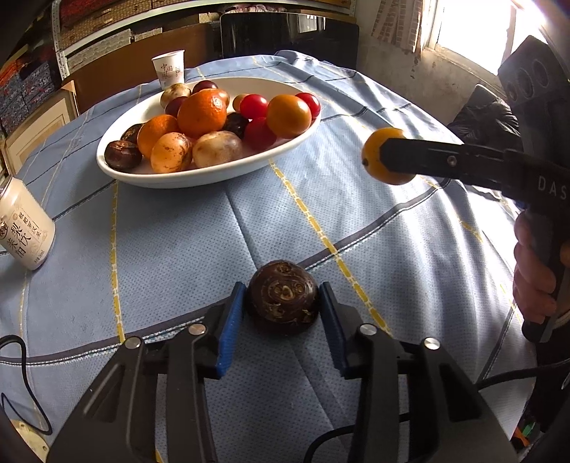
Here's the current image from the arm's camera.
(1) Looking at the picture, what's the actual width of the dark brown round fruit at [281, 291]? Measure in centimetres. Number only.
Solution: 3.7
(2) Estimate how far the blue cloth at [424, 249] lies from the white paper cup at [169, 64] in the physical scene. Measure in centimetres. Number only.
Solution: 51.8
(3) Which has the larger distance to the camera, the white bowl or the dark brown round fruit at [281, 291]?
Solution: white bowl
